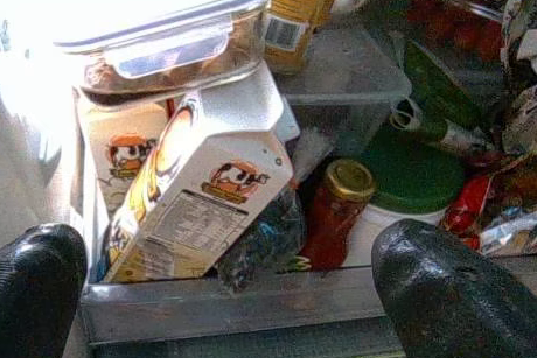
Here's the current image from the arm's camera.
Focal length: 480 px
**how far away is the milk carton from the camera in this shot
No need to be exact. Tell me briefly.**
311 mm, roughly.

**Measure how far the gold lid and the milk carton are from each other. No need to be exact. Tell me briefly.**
Straight line: 119 mm.

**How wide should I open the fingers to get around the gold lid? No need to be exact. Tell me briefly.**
About 37 mm.

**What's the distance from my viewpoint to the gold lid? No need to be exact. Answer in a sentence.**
Its depth is about 349 mm.

